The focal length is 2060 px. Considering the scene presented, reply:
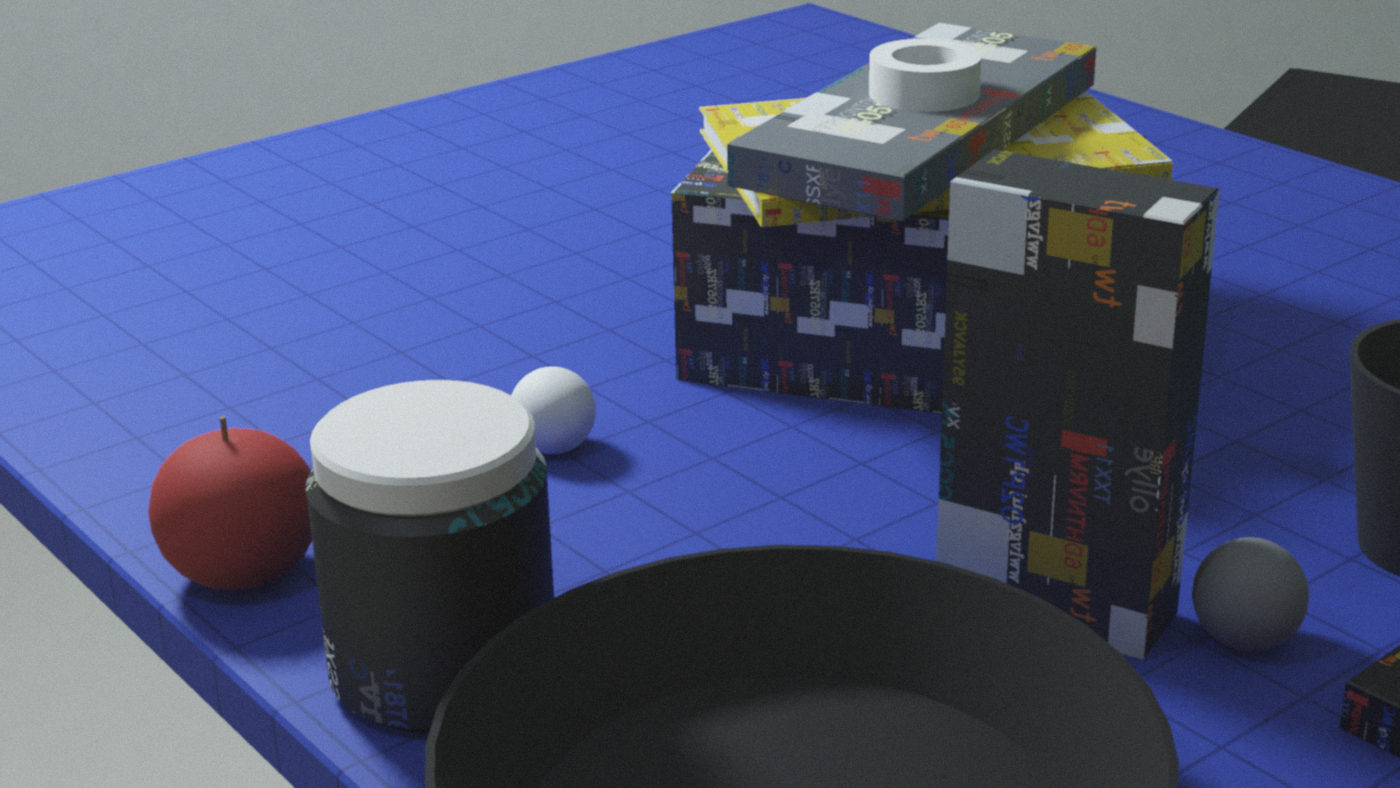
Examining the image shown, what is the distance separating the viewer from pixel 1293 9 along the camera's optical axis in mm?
3795

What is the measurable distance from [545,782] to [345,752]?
7.7 cm

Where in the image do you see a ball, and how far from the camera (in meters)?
(1250, 594), 0.756 meters

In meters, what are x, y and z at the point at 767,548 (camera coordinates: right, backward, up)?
(0.025, -0.767, -0.058)

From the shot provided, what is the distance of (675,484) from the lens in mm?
906

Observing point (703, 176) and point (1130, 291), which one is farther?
point (703, 176)

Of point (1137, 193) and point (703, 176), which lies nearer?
point (1137, 193)

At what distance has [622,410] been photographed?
972mm

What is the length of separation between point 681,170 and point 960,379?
52.4 cm

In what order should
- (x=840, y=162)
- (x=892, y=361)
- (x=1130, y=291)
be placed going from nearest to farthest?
1. (x=1130, y=291)
2. (x=840, y=162)
3. (x=892, y=361)

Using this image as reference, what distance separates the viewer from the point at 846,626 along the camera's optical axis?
76.3 cm

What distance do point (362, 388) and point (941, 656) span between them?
14.48 inches

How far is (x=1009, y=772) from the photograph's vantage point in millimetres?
709

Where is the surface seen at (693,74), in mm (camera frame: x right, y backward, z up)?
(-5, -1436, 223)

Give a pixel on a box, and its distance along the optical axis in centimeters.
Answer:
(1074,385), 74.4 centimeters

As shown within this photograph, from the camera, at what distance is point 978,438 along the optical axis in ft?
2.542

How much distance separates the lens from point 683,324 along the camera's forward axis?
38.77 inches

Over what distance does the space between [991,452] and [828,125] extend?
0.719 feet

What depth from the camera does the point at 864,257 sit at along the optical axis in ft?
3.083
